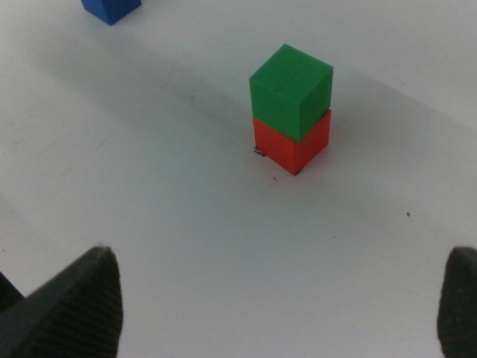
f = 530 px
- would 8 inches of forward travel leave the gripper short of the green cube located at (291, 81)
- Yep
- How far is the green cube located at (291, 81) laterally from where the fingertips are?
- Estimate: 0.9 inches to the right.
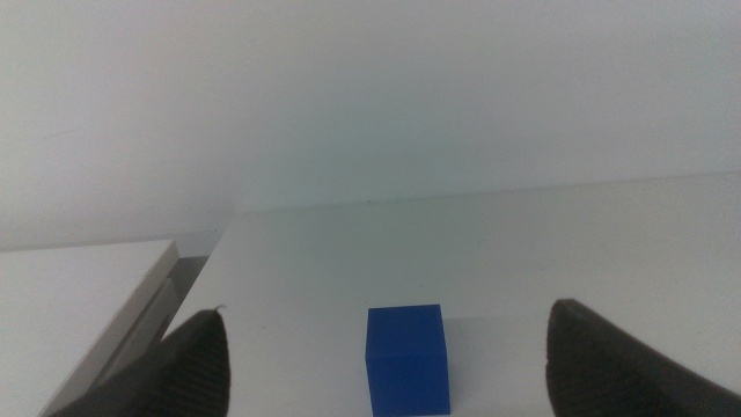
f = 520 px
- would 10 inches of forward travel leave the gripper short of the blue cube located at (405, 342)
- Nope
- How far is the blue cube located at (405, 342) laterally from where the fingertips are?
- Estimate: 0.7 inches to the right.
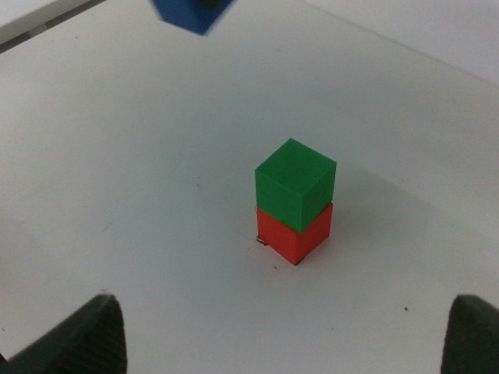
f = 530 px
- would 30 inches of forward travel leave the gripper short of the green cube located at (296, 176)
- Nope
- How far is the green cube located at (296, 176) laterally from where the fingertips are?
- Estimate: 1.0 inches to the right.
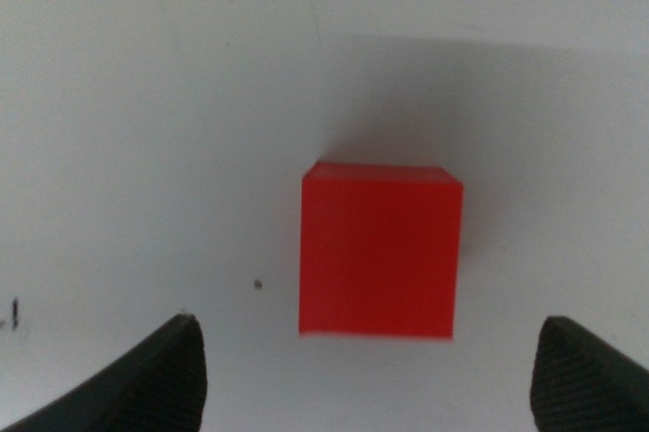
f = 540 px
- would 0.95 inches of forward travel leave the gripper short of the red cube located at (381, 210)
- Yep
